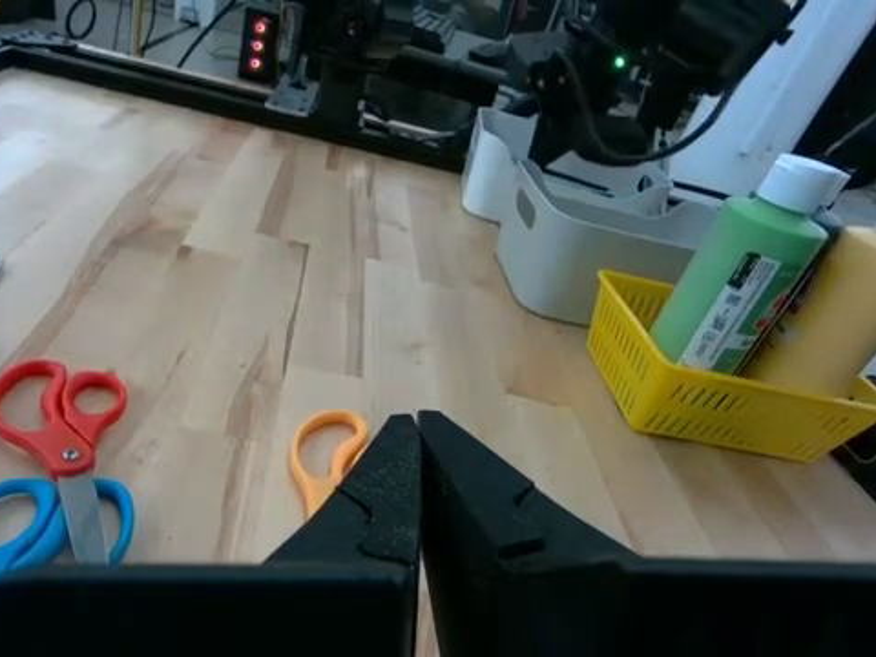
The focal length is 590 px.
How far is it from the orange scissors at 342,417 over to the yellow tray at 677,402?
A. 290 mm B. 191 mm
B.
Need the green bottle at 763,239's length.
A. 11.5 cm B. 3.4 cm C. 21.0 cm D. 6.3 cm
A.
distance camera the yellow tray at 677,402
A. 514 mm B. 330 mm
B.
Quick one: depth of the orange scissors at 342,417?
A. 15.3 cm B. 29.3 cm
B.
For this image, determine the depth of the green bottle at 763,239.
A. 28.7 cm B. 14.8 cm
A.
